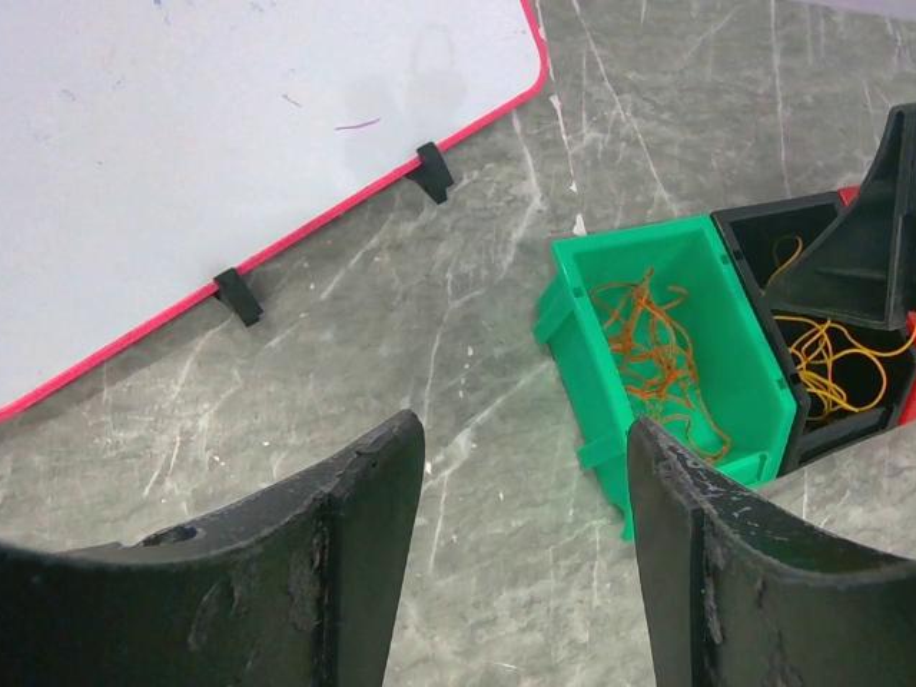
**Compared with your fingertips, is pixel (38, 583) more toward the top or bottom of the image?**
bottom

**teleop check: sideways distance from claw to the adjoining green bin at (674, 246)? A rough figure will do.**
right by 9 centimetres

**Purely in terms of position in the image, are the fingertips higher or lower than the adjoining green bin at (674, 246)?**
lower

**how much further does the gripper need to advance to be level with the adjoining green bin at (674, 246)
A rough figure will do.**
23 centimetres

